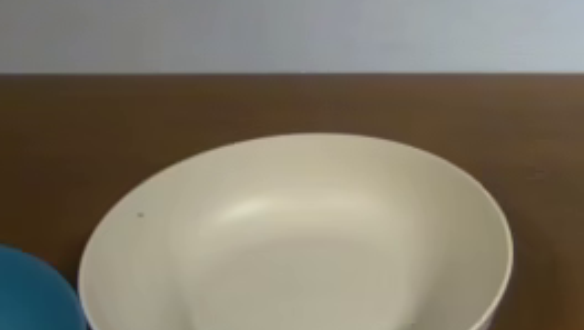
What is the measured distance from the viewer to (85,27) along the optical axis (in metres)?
0.657

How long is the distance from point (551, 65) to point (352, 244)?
0.298 meters

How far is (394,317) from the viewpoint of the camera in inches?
14.06

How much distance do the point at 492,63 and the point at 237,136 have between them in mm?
230

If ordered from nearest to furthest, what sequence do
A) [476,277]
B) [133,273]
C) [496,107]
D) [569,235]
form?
[476,277]
[133,273]
[569,235]
[496,107]

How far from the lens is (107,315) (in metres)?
0.321

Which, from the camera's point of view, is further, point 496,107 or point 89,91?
point 89,91

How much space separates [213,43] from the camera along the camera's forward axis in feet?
2.109

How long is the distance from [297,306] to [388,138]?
0.193 meters

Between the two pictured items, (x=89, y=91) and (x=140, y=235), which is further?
(x=89, y=91)

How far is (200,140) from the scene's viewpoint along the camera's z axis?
0.547 m

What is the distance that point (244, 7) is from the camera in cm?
62.1

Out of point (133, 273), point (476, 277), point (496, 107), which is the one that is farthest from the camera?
point (496, 107)

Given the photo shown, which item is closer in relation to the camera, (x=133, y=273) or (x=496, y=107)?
(x=133, y=273)

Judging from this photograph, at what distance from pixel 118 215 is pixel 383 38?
12.61 inches

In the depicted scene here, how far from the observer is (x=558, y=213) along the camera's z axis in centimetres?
42.4

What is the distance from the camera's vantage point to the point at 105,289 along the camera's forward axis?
335 millimetres

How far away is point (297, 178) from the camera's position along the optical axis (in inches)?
16.96

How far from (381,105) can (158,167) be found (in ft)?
0.601

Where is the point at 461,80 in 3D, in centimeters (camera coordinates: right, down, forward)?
(14.4, -7.1, 60.2)

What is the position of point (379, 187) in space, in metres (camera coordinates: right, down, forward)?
(0.051, 0.013, 0.416)

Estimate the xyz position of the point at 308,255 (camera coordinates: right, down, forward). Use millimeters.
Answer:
(10, 51, 403)

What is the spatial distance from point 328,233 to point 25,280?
0.163 metres
